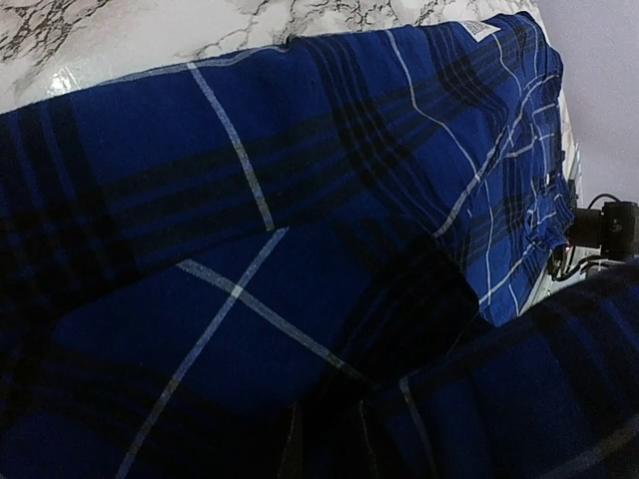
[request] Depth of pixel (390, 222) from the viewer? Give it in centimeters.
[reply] 13.1 centimeters
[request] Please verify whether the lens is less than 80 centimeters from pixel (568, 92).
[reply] Yes
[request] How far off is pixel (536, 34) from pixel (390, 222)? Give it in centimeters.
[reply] 33.0 centimeters
